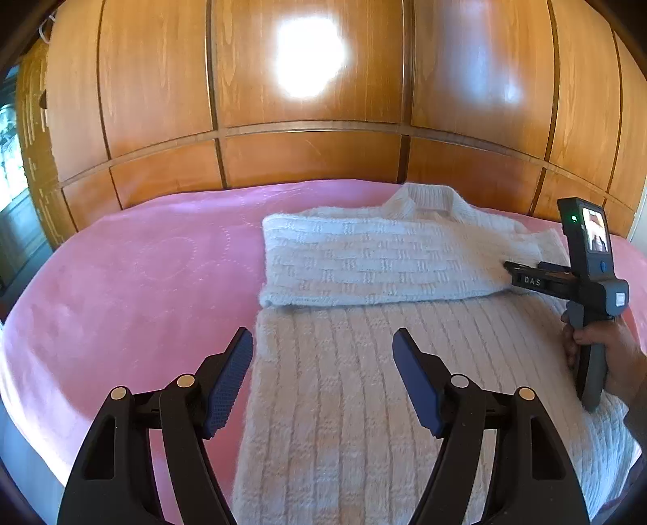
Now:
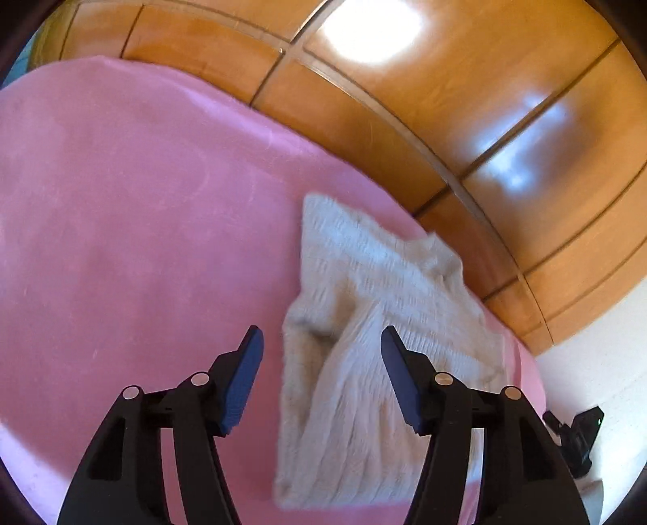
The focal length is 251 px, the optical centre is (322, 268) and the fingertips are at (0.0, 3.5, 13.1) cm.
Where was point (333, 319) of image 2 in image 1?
[295, 292]
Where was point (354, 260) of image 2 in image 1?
[312, 243]
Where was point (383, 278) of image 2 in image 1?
[345, 242]
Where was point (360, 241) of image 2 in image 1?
[315, 228]
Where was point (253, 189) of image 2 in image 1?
[229, 239]
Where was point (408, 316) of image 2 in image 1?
[380, 260]
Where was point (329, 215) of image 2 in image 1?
[278, 224]
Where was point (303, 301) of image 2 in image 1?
[267, 288]
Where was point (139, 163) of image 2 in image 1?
[152, 263]
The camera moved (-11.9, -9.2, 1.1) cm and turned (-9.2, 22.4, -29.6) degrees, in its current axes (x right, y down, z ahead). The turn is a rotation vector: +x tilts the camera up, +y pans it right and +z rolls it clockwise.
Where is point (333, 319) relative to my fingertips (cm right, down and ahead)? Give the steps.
Same point in image 1: (295, 292)
Lens distortion: small
With the camera's turn undone = (295, 292) rotated by (9.2, -22.4, 29.6) degrees = (191, 207)
Disparity in x = 191 - 333 = -142 px
Pixels from centre = 191 - 322 = -131 px
Depth = (focal length * move right - pixels from centre * move ahead) / disparity = (251 * (-11.9) - (-131) * 1.1) / (-142) = (-2986.9 - (-144.1)) / (-142) = -2842.8 / (-142) = 20.0 cm
Right of the camera = (x - centre x) * depth / focal length = (333 - 322) * 20.0 / 251 = 0.9 cm
Down from the camera = (y - centre y) * depth / focal length = (319 - 268) * 20.0 / 251 = 4.1 cm
From the fingertips = (right, down, depth) - fingertips = (0.9, 4.1, 20.0) - (0.0, 3.5, 13.1) = (0.9, 0.6, 6.9) cm
Between the fingers? no
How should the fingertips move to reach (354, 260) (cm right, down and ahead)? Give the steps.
Same point in image 1: (312, 243)
Lens distortion: small
With the camera's turn undone = (312, 243) rotated by (9.2, -22.4, 29.6) degrees = (237, 170)
Disparity in x = 237 - 354 = -117 px
Pixels from centre = 237 - 322 = -85 px
Depth = (focal length * move right - pixels from centre * move ahead) / disparity = (251 * (-11.9) - (-85) * 1.1) / (-117) = (-2986.9 - (-93.5)) / (-117) = -2893.4 / (-117) = 24.7 cm
Right of the camera = (x - centre x) * depth / focal length = (354 - 322) * 24.7 / 251 = 3.1 cm
Down from the camera = (y - centre y) * depth / focal length = (260 - 268) * 24.7 / 251 = -0.8 cm
From the fingertips = (right, down, depth) - fingertips = (3.1, -0.8, 24.7) - (0.0, 3.5, 13.1) = (3.1, -4.3, 11.6) cm
Between the fingers? no
